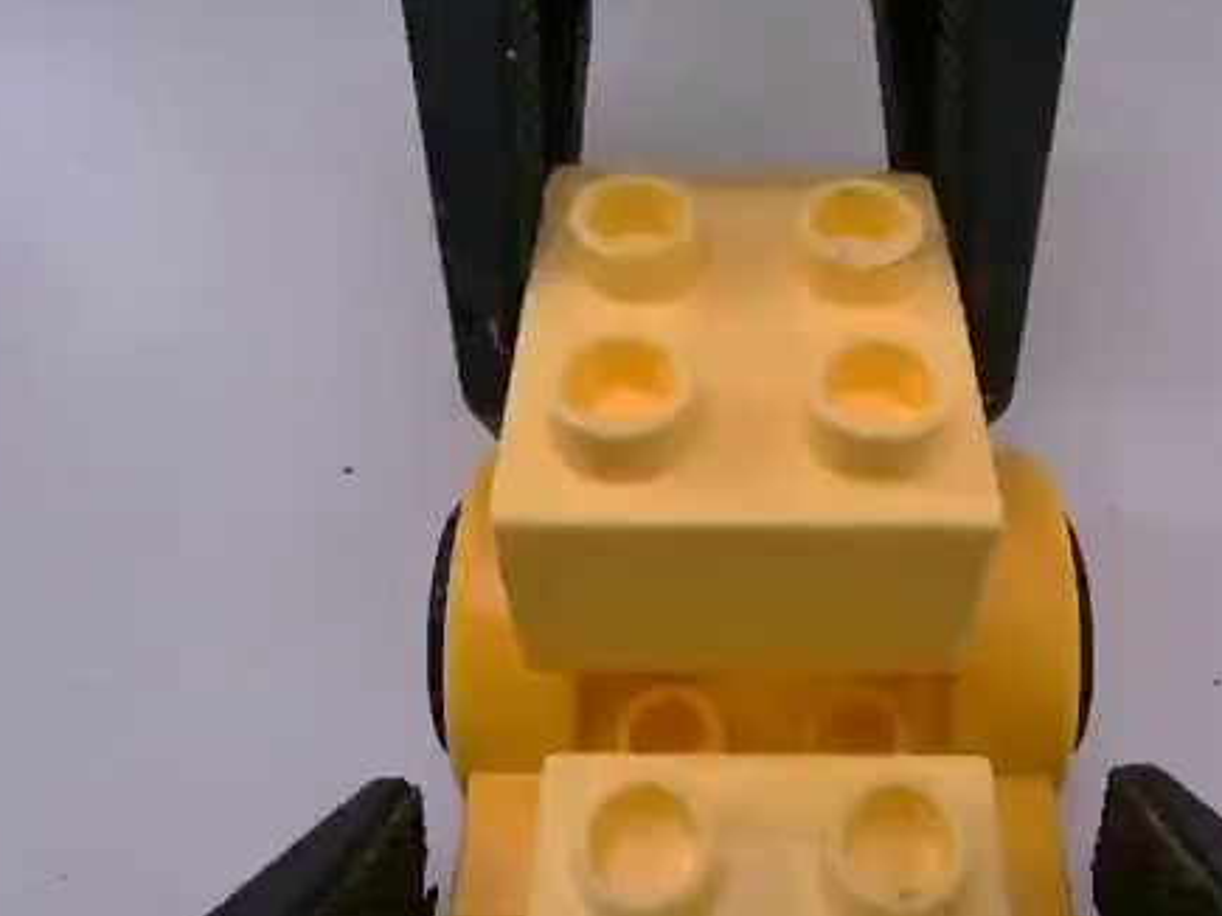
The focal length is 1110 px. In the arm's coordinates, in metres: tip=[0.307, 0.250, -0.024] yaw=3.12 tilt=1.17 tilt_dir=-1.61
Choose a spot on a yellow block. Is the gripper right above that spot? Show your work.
Yellow block: pixel (748, 476)
Going straight down, the gripper lands at: (775, 838)
Offset right in the image ~ -0.003 m
Offset up in the image ~ 0.009 m
Image right, in the arm's axes = (cos(yaw), sin(yaw)) = (cos(3.12), sin(3.12)) = (-1.000, 0.022)
Image up, in the arm's axes = (-sin(yaw), cos(yaw)) = (-0.022, -1.000)
Move = offset right * image right + offset up * image up = -0.003 * (-1.000, 0.022) + 0.009 * (-0.022, -1.000) = (0.003, -0.009) m
New position = tip + move = (0.307, 0.250) + (0.003, -0.009) = (0.310, 0.241) m
Length of the move = sqrt(0.003**2 + (-0.009)**2) = 0.009 m
Lined up (within 0.02 m)? 0.009 < 0.02, so yes
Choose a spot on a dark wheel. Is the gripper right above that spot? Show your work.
Dark wheel: pixel (442, 568)
Going straight down, the gripper lands at: (775, 838)
Offset right in the image ~ -0.030 m
Offset up in the image ~ 0.020 m
Image right, in the arm's axes = (cos(yaw), sin(yaw)) = (cos(3.12), sin(3.12)) = (-1.000, 0.022)
Image up, in the arm's axes = (-sin(yaw), cos(yaw)) = (-0.022, -1.000)
Move = offset right * image right + offset up * image up = -0.030 * (-1.000, 0.022) + 0.020 * (-0.022, -1.000) = (0.030, -0.021) m
New position = tip + move = (0.307, 0.250) + (0.030, -0.021) = (0.337, 0.229) m
Length of the move = sqrt(0.030**2 + (-0.021)**2) = 0.037 m
Lined up (within 0.02 m)? 0.037 >= 0.02, so no
